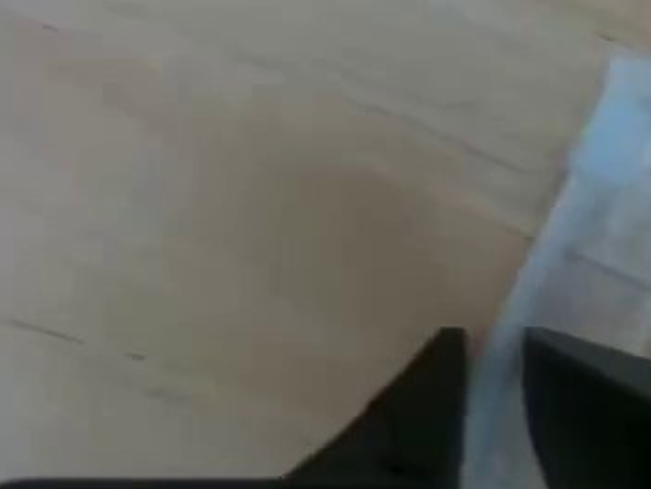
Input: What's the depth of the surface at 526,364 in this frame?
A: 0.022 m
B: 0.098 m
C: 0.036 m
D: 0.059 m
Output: B: 0.098 m
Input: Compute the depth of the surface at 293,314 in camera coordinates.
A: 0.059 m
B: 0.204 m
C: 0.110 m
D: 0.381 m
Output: C: 0.110 m
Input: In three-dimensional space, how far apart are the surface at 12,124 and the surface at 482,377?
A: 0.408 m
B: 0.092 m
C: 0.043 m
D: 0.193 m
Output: B: 0.092 m
